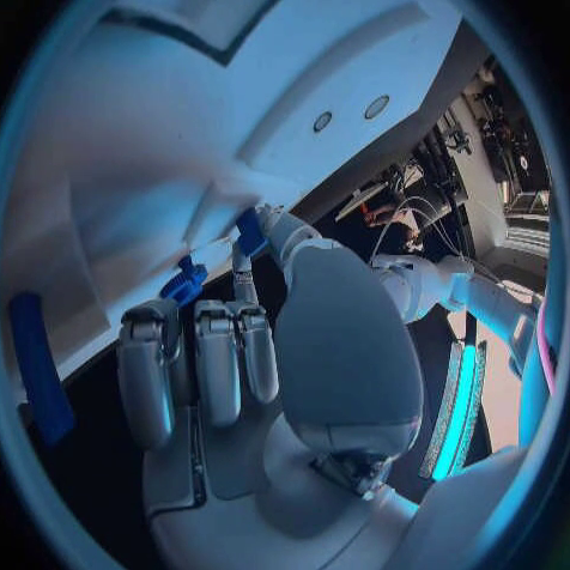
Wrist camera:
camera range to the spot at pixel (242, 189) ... 9.3 cm.
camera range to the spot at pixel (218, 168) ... 6.8 cm.
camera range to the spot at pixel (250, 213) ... 11.5 cm.
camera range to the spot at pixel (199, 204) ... 8.1 cm.
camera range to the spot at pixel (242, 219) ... 11.9 cm.
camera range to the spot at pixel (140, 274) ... 9.0 cm.
